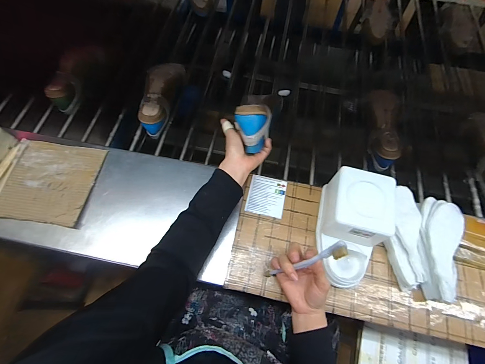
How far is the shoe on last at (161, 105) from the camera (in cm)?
67.6
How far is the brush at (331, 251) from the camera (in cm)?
40.7
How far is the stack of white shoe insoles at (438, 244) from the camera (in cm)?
47.3
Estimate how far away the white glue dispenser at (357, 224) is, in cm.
45.2
